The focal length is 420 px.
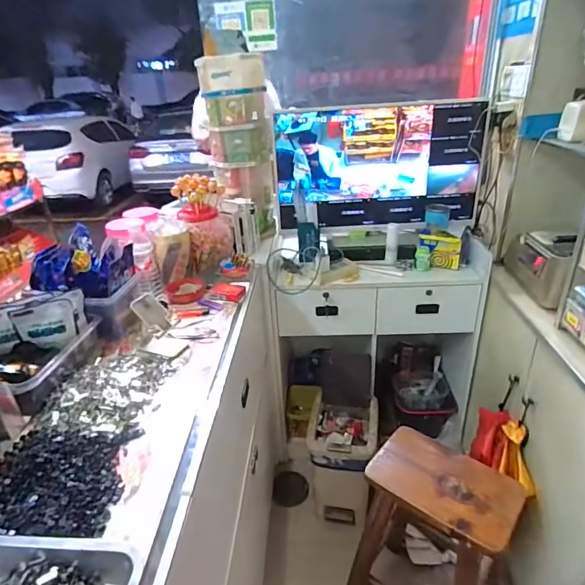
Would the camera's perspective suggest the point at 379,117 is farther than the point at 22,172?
No

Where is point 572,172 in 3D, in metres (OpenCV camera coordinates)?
(0.719, -0.309, 1.078)

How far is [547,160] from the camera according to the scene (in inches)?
44.66

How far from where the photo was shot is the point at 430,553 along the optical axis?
1343 millimetres

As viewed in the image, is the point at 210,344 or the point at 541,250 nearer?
the point at 210,344

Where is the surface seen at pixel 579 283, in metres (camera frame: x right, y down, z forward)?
(0.664, -0.020, 0.972)

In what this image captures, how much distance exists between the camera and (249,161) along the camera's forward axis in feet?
4.561

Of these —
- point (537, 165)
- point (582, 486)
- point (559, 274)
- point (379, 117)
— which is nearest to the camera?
point (582, 486)

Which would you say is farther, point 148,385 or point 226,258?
point 226,258

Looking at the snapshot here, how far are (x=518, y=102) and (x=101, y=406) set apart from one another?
1.392m

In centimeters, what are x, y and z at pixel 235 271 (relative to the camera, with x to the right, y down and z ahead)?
(-16.4, -6.0, 120.2)

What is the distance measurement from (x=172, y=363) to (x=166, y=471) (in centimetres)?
27.4

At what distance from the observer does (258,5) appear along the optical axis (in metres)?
1.386

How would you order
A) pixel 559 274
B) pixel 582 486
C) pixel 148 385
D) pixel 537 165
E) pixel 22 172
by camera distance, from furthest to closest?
pixel 22 172, pixel 537 165, pixel 559 274, pixel 582 486, pixel 148 385

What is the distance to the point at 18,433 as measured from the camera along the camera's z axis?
716 mm

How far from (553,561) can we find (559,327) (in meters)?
0.563

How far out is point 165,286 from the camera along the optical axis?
3.821 feet

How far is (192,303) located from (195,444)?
1.610ft

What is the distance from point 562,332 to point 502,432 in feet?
1.143

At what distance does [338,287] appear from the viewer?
1377 mm

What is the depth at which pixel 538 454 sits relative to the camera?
1.077 metres

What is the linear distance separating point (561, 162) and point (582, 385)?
0.576 m

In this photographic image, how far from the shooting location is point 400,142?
55.28 inches
